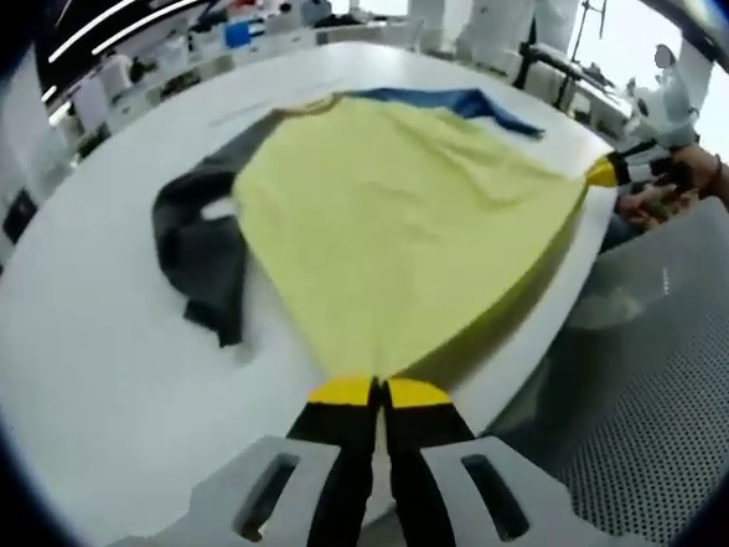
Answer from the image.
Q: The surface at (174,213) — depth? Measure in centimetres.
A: About 21 cm
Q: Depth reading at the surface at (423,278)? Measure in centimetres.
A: About 18 cm
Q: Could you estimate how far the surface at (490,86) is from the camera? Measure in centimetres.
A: About 49 cm
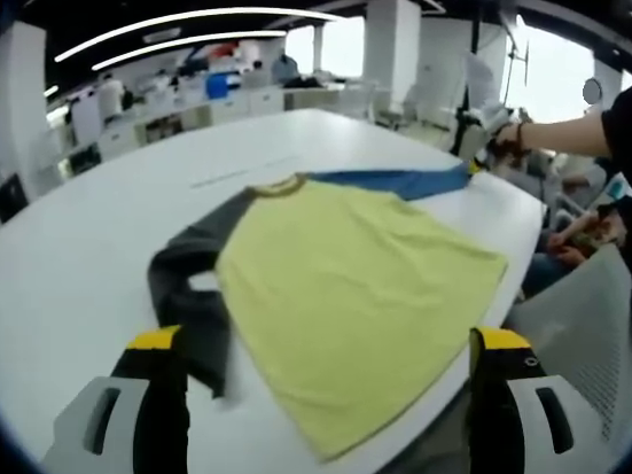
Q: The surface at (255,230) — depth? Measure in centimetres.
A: About 36 cm
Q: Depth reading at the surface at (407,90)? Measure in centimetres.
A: About 361 cm
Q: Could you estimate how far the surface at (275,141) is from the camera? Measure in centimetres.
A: About 72 cm
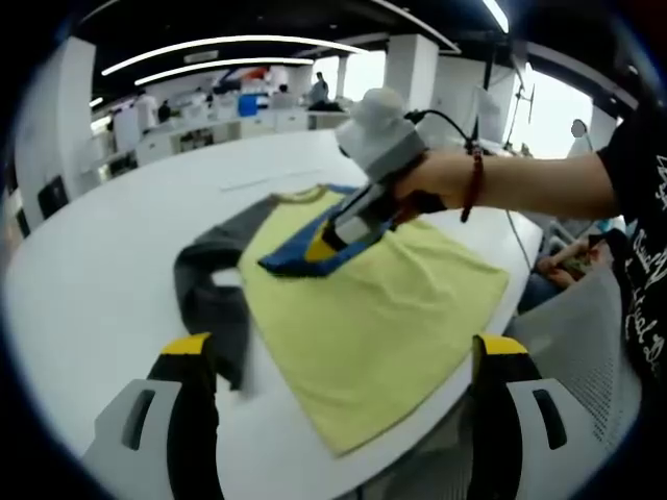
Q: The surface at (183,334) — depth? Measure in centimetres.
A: About 19 cm
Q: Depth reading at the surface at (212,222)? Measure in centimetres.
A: About 36 cm
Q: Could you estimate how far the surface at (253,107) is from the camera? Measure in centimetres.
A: About 194 cm
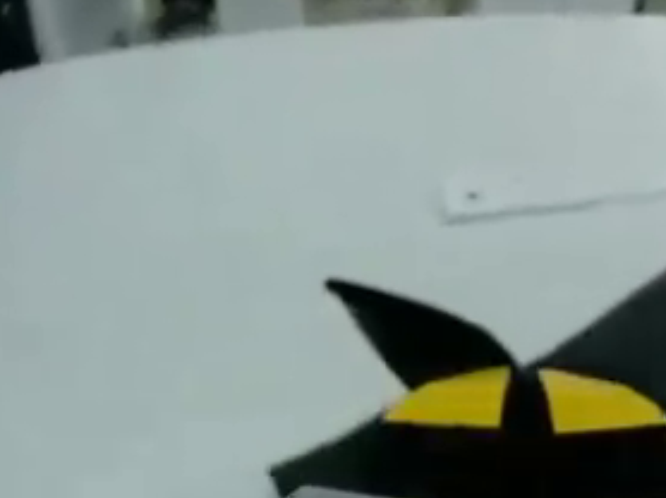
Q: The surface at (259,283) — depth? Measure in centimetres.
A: About 36 cm
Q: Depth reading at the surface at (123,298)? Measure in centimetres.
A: About 37 cm
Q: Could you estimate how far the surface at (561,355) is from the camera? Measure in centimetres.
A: About 27 cm
